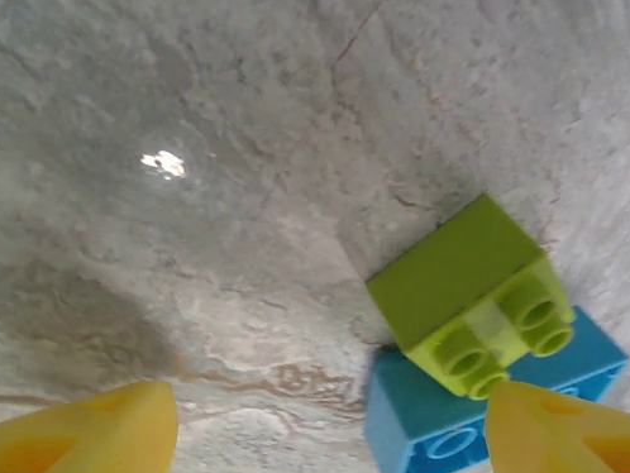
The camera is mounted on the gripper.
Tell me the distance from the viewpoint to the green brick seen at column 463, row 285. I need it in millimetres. 94 millimetres
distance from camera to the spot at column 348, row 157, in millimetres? 81 millimetres
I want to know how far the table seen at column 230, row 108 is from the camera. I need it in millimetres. 69 millimetres
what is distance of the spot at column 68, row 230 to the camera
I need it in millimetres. 72 millimetres
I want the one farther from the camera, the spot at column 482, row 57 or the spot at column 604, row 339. the spot at column 604, row 339
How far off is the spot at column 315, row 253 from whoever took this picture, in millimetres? 94 millimetres
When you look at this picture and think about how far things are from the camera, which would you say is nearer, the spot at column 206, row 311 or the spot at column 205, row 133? the spot at column 205, row 133
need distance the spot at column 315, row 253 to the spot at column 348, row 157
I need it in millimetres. 21 millimetres
